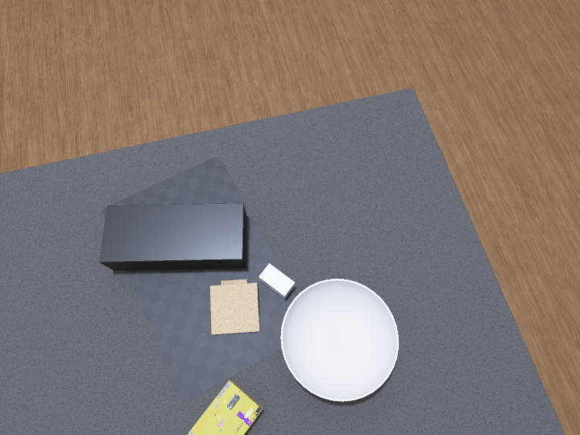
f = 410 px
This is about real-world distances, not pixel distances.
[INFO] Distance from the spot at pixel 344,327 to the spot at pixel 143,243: 39.0 cm
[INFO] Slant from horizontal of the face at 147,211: 0°
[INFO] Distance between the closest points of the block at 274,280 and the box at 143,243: 3.6 cm
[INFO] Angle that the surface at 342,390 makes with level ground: 53°
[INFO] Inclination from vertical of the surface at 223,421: 90°
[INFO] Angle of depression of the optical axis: 69°
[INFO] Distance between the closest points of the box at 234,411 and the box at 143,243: 19.8 cm
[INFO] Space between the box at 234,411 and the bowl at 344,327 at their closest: 7.8 cm
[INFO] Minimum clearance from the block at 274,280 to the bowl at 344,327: 2.5 cm
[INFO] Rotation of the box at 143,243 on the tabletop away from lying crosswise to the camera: 1°
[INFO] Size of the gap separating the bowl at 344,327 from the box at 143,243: 11.3 cm
